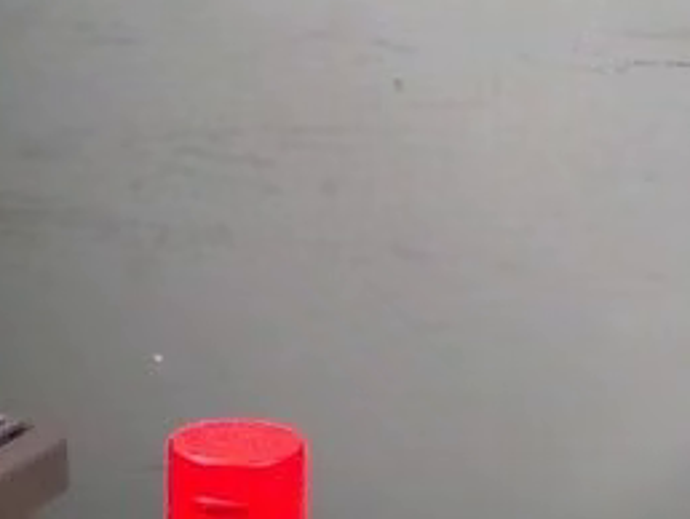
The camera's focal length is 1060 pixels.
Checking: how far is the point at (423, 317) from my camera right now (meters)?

0.759 m

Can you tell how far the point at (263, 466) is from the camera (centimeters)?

19.9 cm

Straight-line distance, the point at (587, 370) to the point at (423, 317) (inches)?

4.7 in

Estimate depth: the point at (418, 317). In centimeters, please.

76.0 cm

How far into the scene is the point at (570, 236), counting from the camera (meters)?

0.731 m

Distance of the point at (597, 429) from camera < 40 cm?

nope

